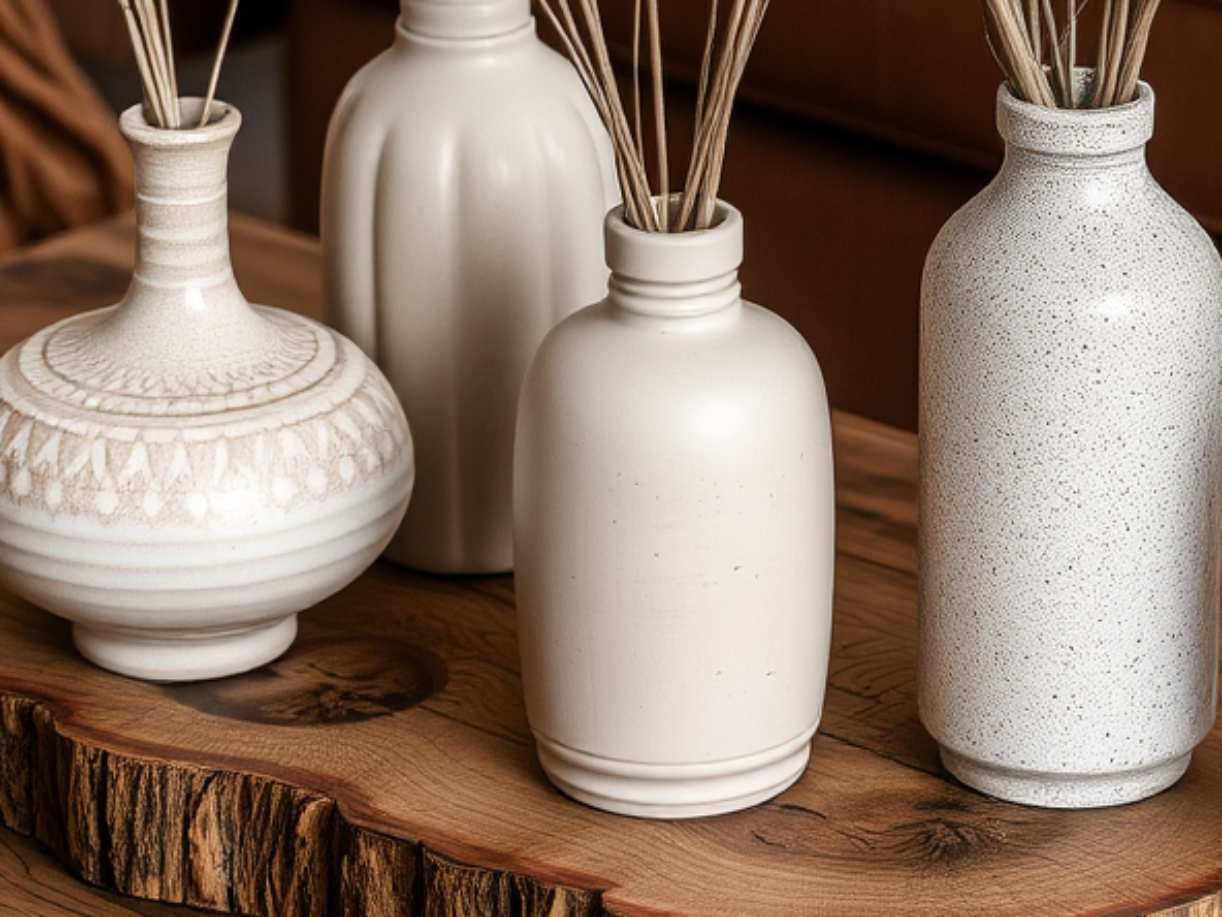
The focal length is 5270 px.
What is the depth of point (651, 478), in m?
1.463
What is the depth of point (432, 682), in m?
1.590
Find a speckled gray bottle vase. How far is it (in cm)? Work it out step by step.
Pixel: (1068, 469)
Edges: (1068, 806), (1074, 112)
Apparent span = sqrt((1074 - 1068)^2 + (806 - 112)^2) = 694 px
Physical span ≈ 19.6 cm
Distance from the camera = focal length * physical span / apparent span = 5270 * 19.6 / 694 = 148.8 cm
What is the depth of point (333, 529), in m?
1.552
